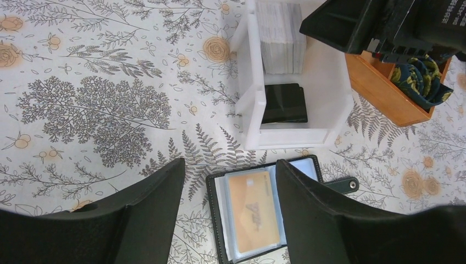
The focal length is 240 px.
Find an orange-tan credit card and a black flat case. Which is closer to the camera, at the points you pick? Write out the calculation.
Orange-tan credit card: pixel (253, 216), depth: about 27.4 cm
Black flat case: pixel (283, 102), depth: about 32.6 cm
Depths: 27.4 < 32.6
Answer: orange-tan credit card
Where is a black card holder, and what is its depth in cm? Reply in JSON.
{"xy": [217, 220], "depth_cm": 26.7}
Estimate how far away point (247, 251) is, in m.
0.265
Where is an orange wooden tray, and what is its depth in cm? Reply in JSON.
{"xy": [379, 93], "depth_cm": 35.6}
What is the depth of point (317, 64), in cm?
31.2
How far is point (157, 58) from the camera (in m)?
0.297
